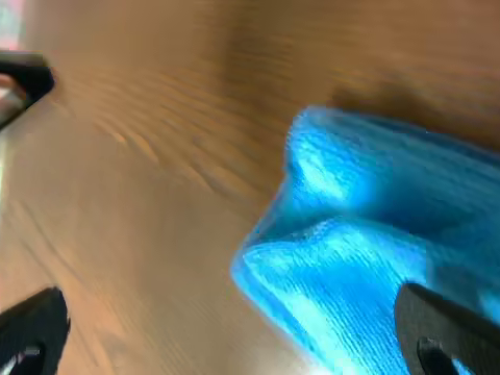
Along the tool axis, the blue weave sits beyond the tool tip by 5 centimetres.
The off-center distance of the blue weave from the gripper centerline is 7 centimetres right.
